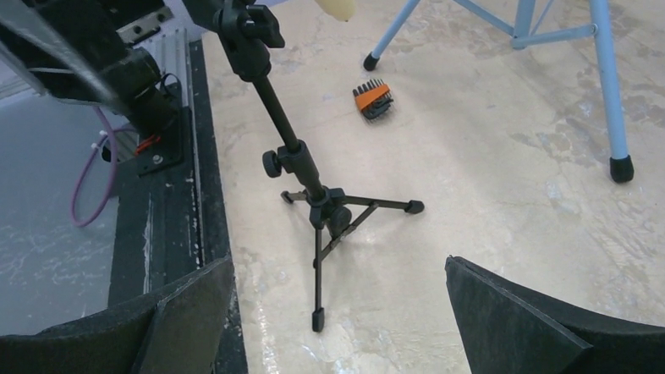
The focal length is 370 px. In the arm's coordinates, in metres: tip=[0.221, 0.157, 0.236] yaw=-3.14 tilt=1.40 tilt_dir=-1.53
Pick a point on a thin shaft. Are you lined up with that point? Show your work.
Thin shaft: pixel (265, 90)
Spot straight below the gripper: (394, 373)
Offset right in the image ≈ -0.049 m
Offset up in the image ≈ 0.126 m
Image right, in the arm's axes = (cos(yaw), sin(yaw)) = (cos(-3.14), sin(-3.14)) = (-1.000, -0.002)
Image up, in the arm's axes = (-sin(yaw), cos(yaw)) = (0.002, -1.000)
Move = offset right × image right + offset up × image up = -0.049 × (-1.000, -0.002) + 0.126 × (0.002, -1.000) = (0.049, -0.126) m
New position = tip + move = (0.221, 0.157) + (0.049, -0.126) = (0.270, 0.031) m
Length of the move = √(0.049² + (-0.126)²) = 0.135 m
Lined up (within 0.02 m)? 0.135 ≥ 0.02, so no
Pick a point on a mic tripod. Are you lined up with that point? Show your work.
Mic tripod: pixel (244, 24)
Spot straight below the gripper: (394, 373)
Offset right in the image ≈ -0.043 m
Offset up in the image ≈ 0.125 m
Image right, in the arm's axes = (cos(yaw), sin(yaw)) = (cos(-3.14), sin(-3.14)) = (-1.000, -0.002)
Image up, in the arm's axes = (-sin(yaw), cos(yaw)) = (0.002, -1.000)
Move = offset right × image right + offset up × image up = -0.043 × (-1.000, -0.002) + 0.125 × (0.002, -1.000) = (0.043, -0.125) m
New position = tip + move = (0.221, 0.157) + (0.043, -0.125) = (0.264, 0.032) m
Length of the move = √(0.043² + (-0.125)²) = 0.132 m
Lined up (within 0.02 m)? 0.132 ≥ 0.02, so no
